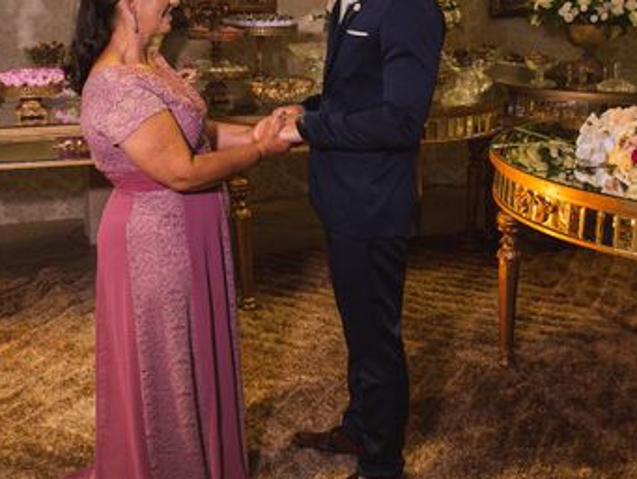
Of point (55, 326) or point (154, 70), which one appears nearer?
point (154, 70)

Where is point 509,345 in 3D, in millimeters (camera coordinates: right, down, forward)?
(860, 475, 4422)

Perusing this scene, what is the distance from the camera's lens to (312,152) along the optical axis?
3.09 metres

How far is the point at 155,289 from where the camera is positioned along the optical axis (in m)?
2.81

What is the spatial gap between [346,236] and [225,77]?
2.33m

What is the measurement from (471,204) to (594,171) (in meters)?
2.65

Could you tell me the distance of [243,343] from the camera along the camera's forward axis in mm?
4597

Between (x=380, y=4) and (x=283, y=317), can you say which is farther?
(x=283, y=317)

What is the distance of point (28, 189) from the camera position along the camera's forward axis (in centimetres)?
639

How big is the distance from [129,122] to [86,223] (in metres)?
3.71

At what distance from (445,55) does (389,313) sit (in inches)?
130

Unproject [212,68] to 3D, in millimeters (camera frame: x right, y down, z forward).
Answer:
(-563, -903, 5010)

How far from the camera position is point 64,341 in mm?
4589

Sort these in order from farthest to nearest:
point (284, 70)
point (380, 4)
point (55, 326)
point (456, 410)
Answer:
point (284, 70)
point (55, 326)
point (456, 410)
point (380, 4)

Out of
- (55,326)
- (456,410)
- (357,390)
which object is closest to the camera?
(357,390)

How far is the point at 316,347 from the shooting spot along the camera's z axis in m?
4.58

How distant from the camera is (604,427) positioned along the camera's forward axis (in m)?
3.91

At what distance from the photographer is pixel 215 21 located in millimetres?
5010

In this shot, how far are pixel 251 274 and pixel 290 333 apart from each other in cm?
42

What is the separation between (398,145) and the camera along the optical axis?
2.77 m

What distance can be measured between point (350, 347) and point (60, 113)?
2199mm

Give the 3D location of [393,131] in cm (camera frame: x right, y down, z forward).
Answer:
(21, -31, 273)

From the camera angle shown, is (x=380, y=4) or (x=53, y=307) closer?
(x=380, y=4)
